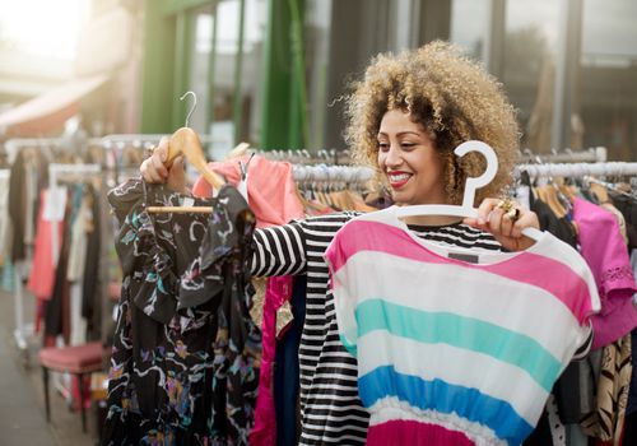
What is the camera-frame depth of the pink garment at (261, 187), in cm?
246.9
